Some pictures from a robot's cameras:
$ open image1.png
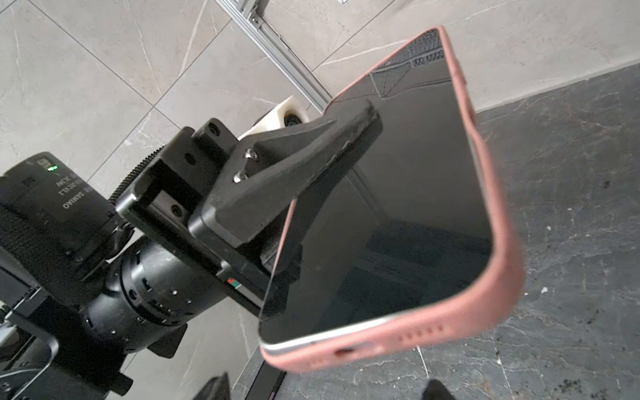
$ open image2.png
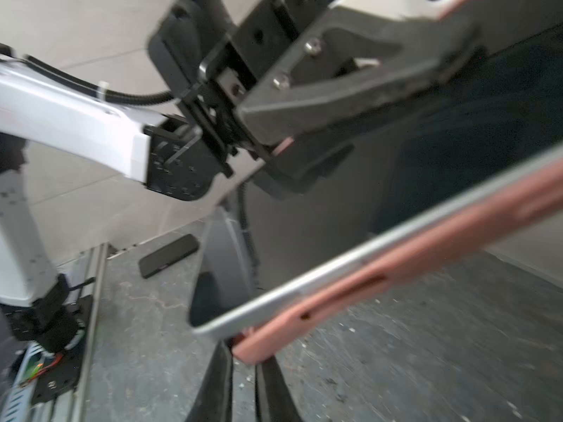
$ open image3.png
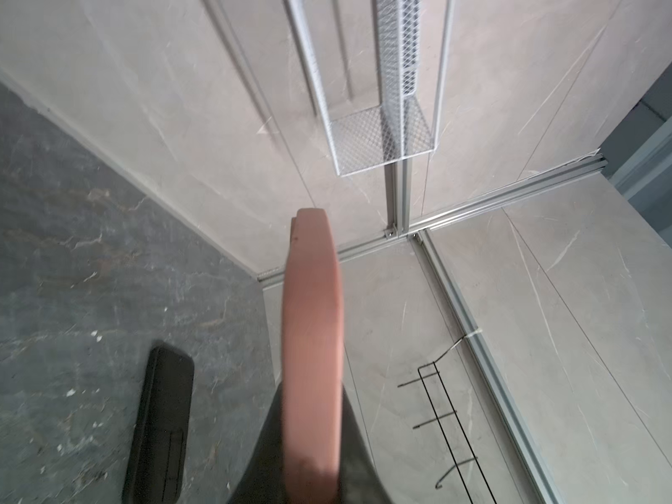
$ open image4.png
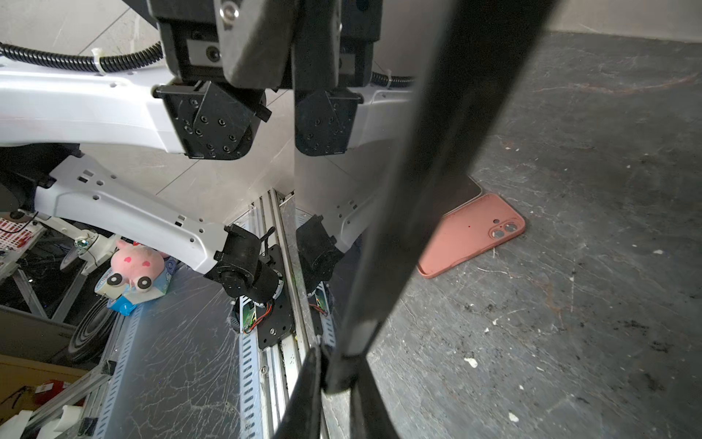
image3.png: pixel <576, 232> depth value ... 73.6cm
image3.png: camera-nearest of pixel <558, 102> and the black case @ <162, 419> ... The black case @ <162, 419>
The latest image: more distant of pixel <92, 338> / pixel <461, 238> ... Pixel <92, 338>
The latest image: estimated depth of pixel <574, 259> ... 28.3cm
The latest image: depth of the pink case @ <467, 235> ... 35.7cm
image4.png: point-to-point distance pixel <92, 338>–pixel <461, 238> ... 136.5cm
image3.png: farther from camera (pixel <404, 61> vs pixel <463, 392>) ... Pixel <463, 392>
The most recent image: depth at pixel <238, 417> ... 36.8cm
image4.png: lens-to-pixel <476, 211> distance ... 37.0cm
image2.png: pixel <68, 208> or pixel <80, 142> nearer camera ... Pixel <80, 142>
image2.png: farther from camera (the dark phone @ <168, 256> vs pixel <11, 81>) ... The dark phone @ <168, 256>
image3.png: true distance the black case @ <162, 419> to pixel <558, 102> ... 79.8cm
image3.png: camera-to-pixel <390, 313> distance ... 74.9cm
